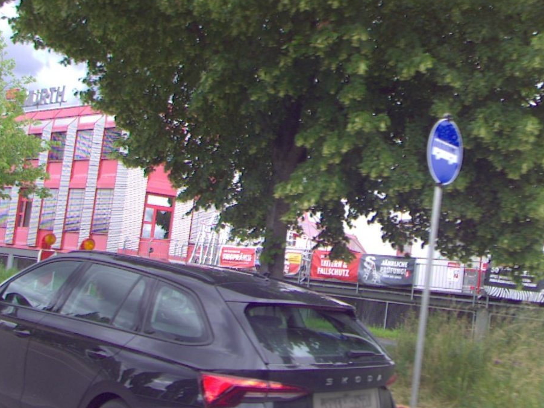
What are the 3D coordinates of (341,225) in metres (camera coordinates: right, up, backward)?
(1.10, -0.31, -9.22)

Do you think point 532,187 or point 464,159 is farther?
point 532,187

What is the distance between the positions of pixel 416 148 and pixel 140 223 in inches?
867

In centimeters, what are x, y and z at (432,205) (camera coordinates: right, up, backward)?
(170, -1, -623)

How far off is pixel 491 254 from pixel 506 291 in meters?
10.6

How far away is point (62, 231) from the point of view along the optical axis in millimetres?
29873

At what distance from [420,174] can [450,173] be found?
58 centimetres

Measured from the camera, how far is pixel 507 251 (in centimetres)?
650

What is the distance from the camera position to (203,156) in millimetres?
9157

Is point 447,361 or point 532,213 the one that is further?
point 447,361

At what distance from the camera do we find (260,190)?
825 centimetres

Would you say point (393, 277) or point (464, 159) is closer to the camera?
point (464, 159)

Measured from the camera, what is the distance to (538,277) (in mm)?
6884

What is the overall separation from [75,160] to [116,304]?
2758 centimetres

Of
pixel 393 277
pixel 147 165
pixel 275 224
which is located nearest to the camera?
pixel 275 224

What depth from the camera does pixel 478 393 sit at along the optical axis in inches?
241

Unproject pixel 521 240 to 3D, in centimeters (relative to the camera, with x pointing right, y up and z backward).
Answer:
(276, -38, -636)

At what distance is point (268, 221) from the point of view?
8827mm

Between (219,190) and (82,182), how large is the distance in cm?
2180

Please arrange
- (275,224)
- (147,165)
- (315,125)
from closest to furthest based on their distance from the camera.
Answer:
(315,125)
(275,224)
(147,165)

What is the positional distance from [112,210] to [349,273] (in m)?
13.0

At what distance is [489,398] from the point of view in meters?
5.61

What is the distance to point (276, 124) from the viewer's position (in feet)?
27.6
